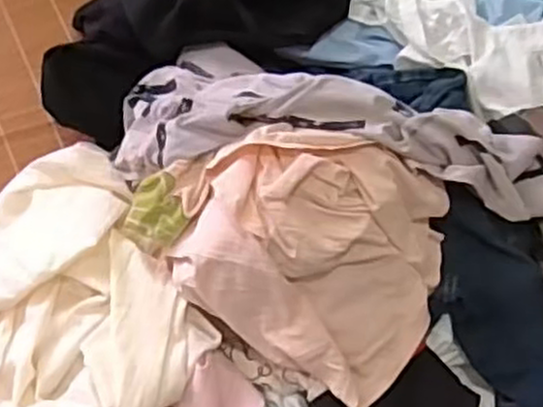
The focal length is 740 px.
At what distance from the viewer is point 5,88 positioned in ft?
3.367

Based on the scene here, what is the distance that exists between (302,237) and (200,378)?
177 millimetres

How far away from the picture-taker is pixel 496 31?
0.904 meters

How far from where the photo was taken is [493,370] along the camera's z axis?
28.84 inches

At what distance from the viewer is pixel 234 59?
0.947m

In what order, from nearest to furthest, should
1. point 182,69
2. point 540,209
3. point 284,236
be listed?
point 284,236 → point 540,209 → point 182,69

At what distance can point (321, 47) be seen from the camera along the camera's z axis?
95.9 centimetres

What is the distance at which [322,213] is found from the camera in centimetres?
69.5

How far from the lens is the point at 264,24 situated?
0.936 metres

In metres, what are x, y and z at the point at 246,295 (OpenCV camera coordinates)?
(-0.023, 0.088, 0.715)

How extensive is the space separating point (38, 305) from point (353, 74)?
0.467 m

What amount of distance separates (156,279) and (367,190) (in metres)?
0.237

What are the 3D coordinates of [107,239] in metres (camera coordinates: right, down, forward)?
(-0.173, 0.038, 0.799)

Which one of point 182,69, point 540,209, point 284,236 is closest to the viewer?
point 284,236

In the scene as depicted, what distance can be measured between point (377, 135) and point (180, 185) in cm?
20.6

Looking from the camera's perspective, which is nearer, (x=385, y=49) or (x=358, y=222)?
(x=358, y=222)

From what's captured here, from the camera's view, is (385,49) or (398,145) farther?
(385,49)

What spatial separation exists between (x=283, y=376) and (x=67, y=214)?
31.0 centimetres

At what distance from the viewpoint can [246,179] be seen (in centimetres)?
70.1

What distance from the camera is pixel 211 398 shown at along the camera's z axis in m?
0.730

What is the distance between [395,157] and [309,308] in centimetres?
16.7

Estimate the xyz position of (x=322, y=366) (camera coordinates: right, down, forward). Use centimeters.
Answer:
(4.9, 15.7, 71.3)

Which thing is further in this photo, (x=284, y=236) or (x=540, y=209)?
(x=540, y=209)
